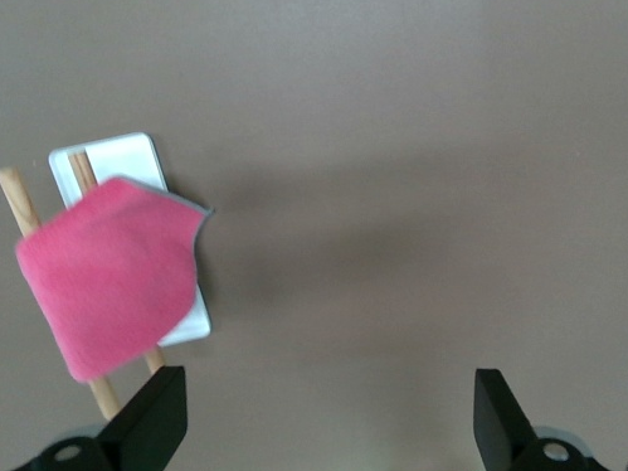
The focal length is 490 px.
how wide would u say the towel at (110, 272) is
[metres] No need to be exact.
0.16 m or so.
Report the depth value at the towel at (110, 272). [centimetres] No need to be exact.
Around 44 cm.
